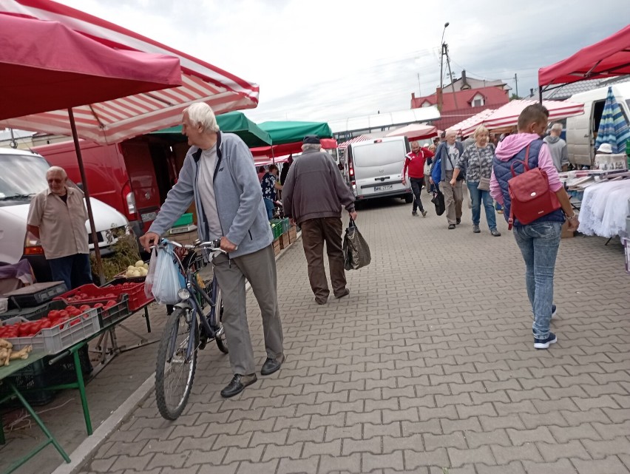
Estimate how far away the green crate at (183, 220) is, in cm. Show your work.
Edges: (173, 225), (192, 221)
Real size ≈ 33.3 cm
Size in pixels = √((192 - 173)² + (225 - 221)²) = 19 px
Focal length ≈ 510 px
Depth = focal length · real size / size in pixels = 510 · 33.3 / 19 = 893.8 cm
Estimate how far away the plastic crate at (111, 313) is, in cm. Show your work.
Edges: (99, 320), (128, 303)
Real size ≈ 25.9 cm
Size in pixels = √((128 - 99)² + (320 - 303)²) = 34 px
Depth = focal length · real size / size in pixels = 510 · 25.9 / 34 = 388.5 cm
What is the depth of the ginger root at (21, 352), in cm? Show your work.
Edges: (9, 357), (32, 350)
Real size ≈ 14.2 cm
Size in pixels = √((32 - 9)² + (357 - 350)²) = 24 px
Depth = focal length · real size / size in pixels = 510 · 14.2 / 24 = 301.8 cm
